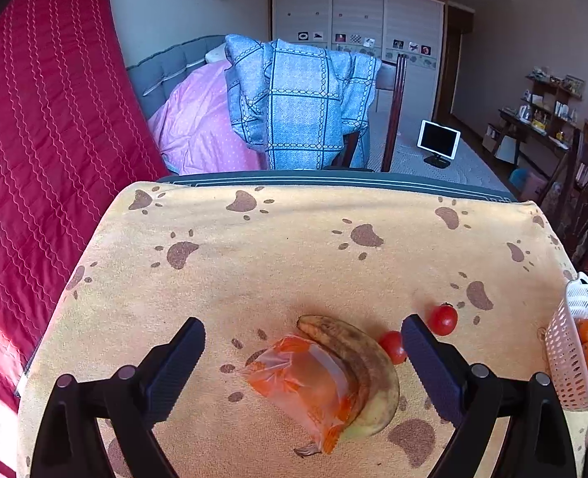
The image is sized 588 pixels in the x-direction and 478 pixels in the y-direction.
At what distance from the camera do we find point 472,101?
3106 mm

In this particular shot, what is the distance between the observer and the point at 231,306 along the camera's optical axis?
239 mm

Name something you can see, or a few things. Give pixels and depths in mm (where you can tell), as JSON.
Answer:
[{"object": "brown-spotted banana", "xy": [369, 367], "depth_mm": 165}, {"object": "paw-print cloth", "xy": [264, 272], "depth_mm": 270}, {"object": "wooden chair", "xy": [392, 111], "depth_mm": 611}, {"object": "blue checked blanket", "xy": [301, 102], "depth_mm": 515}, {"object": "red quilted cover", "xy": [45, 160]}, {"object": "orange plastic bag", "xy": [305, 381], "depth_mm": 145}]

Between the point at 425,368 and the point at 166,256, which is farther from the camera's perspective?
the point at 166,256

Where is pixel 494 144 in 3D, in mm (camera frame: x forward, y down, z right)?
(2298, -1217, 2503)

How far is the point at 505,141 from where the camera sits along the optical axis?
6.924ft

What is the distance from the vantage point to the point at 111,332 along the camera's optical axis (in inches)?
7.97

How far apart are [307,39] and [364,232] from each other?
360.6 cm

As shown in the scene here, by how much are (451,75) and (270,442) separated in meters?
5.896

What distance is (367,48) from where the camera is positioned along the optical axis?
102.55 inches

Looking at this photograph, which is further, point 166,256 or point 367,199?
point 367,199

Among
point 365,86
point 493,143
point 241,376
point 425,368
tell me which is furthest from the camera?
point 493,143

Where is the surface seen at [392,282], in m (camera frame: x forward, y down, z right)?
(0.257, 0.047, 0.106)

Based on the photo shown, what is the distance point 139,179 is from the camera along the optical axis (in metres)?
0.784

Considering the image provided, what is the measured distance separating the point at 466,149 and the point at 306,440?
212.4 cm

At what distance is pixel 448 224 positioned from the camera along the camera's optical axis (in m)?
0.325

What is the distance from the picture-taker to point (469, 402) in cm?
5.1

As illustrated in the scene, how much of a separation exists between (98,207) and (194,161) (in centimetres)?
47.0
